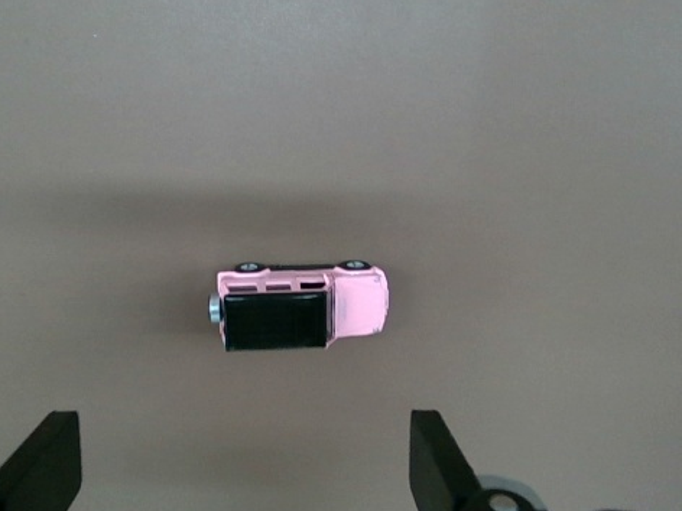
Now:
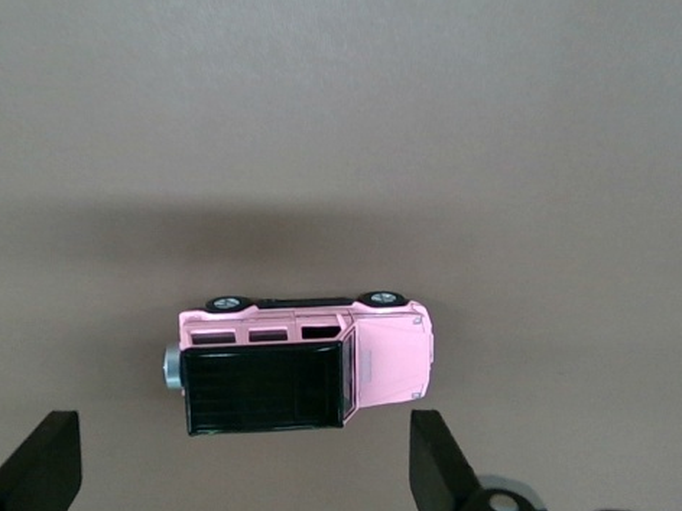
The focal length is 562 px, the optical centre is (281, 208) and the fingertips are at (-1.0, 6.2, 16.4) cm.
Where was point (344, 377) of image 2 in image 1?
[327, 316]
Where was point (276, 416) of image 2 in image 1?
[283, 339]
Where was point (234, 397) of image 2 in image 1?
[257, 327]
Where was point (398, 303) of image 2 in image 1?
[364, 268]
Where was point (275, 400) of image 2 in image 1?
[283, 329]
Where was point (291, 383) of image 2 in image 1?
[292, 319]
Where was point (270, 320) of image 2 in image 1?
[279, 278]
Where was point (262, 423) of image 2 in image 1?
[274, 344]
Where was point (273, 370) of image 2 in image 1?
[281, 310]
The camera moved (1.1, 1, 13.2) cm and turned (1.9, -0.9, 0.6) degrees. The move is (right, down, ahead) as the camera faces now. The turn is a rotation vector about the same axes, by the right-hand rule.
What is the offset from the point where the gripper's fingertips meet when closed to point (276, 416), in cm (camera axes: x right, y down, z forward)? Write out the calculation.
Match in image 1: (283, 339)
Lens distortion: small
Corrected for the turn = (283, 339) rotated by (-1.9, 0.9, -0.6) degrees = (293, 359)
Shift in y = 359 − 416 = -57 px
Pixels from centre = 359 − 208 = 151 px
Depth = (focal length × move down − pixels from centre × move ahead) / shift = (562 × 1 − 151 × 13.2) / (-57) = (562 − 1993.2) / (-57) = -1431.2 / (-57) = 25.1 cm
Right of the camera = (x − centre x) × depth / focal length = (276 − 281) × 25.1 / 562 = -0.2 cm
Down from the camera = (y − centre y) × depth / focal length = (416 − 208) × 25.1 / 562 = 9.3 cm
Offset = (right, down, depth) − fingertips = (-0.2, 9.3, 25.1) − (-1.0, 6.2, 16.4) = (0.8, 3.1, 8.7) cm
Between the fingers? no
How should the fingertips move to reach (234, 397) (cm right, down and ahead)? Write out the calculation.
Match in image 1: (257, 327)
Lens distortion: small
Corrected for the turn = (257, 327) rotated by (-1.9, 0.9, -0.6) degrees = (267, 347)
Shift in y = 347 − 397 = -50 px
Pixels from centre = 347 − 208 = 139 px
Depth = (focal length × move down − pixels from centre × move ahead) / shift = (562 × 1 − 139 × 13.2) / (-50) = (562 − 1834.8) / (-50) = -1272.8 / (-50) = 25.5 cm
Right of the camera = (x − centre x) × depth / focal length = (234 − 281) × 25.5 / 562 = -2.1 cm
Down from the camera = (y − centre y) × depth / focal length = (397 − 208) × 25.5 / 562 = 8.6 cm
Offset = (right, down, depth) − fingertips = (-2.1, 8.6, 25.5) − (-1.0, 6.2, 16.4) = (-1.1, 2.4, 9.1) cm
Between the fingers? no
